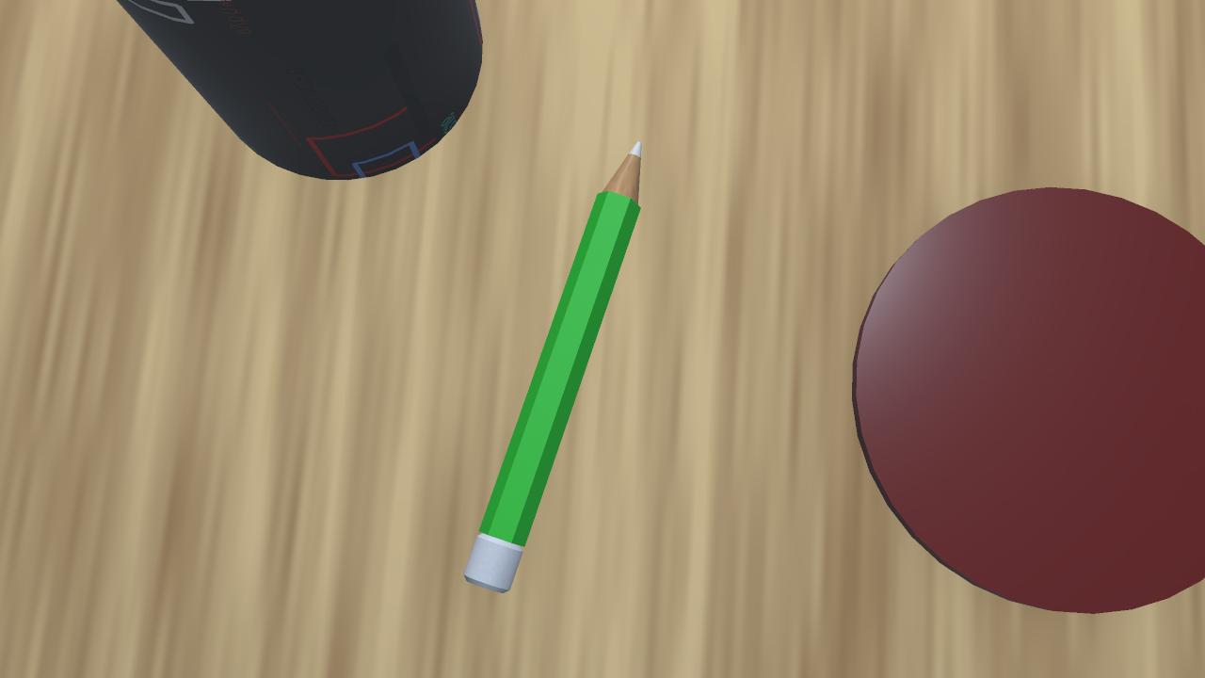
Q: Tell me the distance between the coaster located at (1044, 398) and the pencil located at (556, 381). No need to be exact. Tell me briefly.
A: approx 10 cm
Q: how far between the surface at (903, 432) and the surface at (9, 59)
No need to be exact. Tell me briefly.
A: approx 21 cm
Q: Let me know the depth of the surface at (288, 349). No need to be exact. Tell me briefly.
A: Looks like 23 cm.
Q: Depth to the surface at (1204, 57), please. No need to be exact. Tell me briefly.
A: Approximately 24 cm.
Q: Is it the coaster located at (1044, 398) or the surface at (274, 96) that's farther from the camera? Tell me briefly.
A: The more distant is the coaster located at (1044, 398).
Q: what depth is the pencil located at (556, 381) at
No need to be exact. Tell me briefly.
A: 22 cm or so.
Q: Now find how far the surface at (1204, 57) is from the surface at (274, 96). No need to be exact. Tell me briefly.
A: About 20 cm apart.
